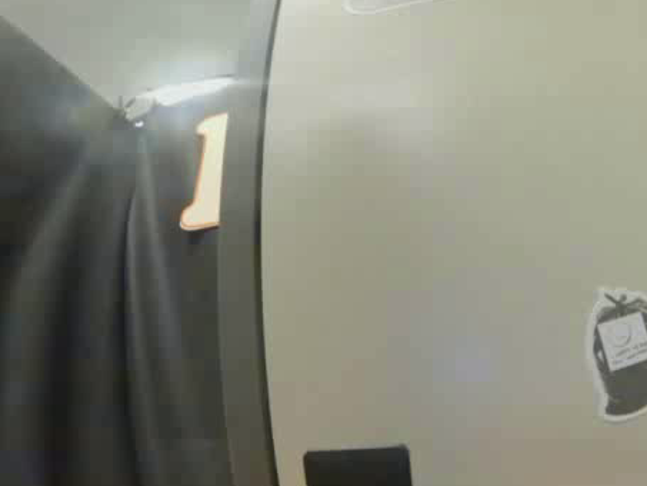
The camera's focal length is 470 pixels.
Is it more than 40 cm from the camera to the spot at (162, 365)?
[A] Yes
[B] No

A

How far apart, point to point, are the spot at (147, 173) and the spot at (152, 418)?
[A] 13 cm
[B] 49 cm
[C] 26 cm

B

What's the distance from my viewpoint to the spot at (147, 173)?
[A] 122 cm
[B] 84 cm
[C] 178 cm
[D] 57 cm

B

Depth reading at the spot at (187, 103)?
[A] 239 cm
[B] 92 cm
[C] 148 cm

B

How far does the spot at (147, 122) lie from the point of view of this shot?
[A] 48 cm
[B] 91 cm

B

What distance separates the spot at (159, 383) from the camera?
[A] 119 cm
[B] 21 cm
[C] 37 cm
[D] 66 cm

D

what depth is the spot at (152, 418) at
[A] 30 cm
[B] 44 cm
[C] 64 cm

C

The spot at (187, 103) from the spot at (164, 150), distance?
[A] 78 cm
[B] 25 cm
[C] 14 cm
[D] 44 cm

C

